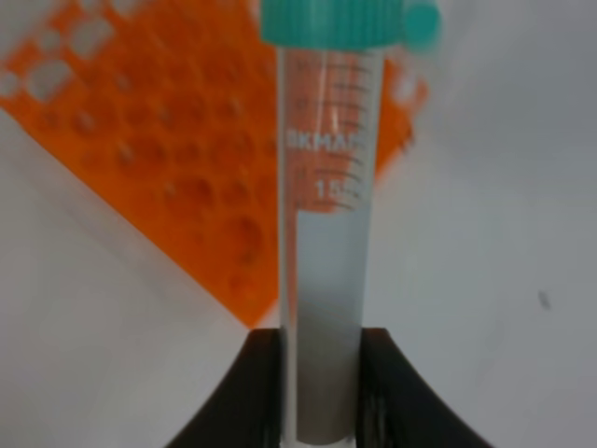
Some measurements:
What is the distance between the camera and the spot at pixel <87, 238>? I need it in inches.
approx. 14.5 inches
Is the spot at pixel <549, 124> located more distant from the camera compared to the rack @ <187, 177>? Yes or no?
yes
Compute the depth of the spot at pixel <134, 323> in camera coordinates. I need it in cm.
approx. 35.4 centimetres
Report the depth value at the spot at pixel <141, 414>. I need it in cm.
approx. 33.9 centimetres
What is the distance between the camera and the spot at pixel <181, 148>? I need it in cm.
approx. 32.6 centimetres
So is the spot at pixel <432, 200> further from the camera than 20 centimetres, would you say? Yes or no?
yes
